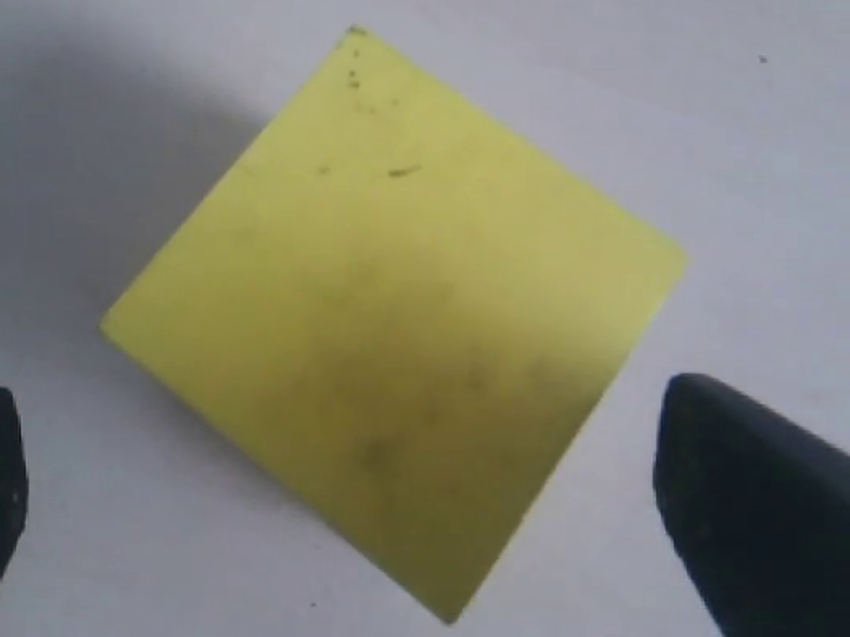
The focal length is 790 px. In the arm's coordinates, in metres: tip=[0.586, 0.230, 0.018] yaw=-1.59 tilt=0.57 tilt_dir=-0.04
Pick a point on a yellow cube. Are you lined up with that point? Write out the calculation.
Yellow cube: at (398, 306)
Where the gripper would land: (340, 441)
Offset right in the picture ~ 0.007 m
Offset up in the picture ~ 0.018 m
Picture right, in the arm's axes = (cos(yaw), sin(yaw)) = (cos(-1.59), sin(-1.59)) = (-0.019, -1.000)
Picture up, in the arm's axes = (-sin(yaw), cos(yaw)) = (1.000, -0.019)
Move = offset right * picture right + offset up * picture up = 0.007 * (-0.019, -1.000) + 0.018 * (1.000, -0.019) = (0.018, -0.007) m
Goal = tip + move = (0.586, 0.230) + (0.018, -0.007) = (0.604, 0.223) m
Distance to move = sqrt(0.018**2 + (-0.007)**2) = 0.019 m
Lined up (within 0.02 m)? 0.019 < 0.02, so yes
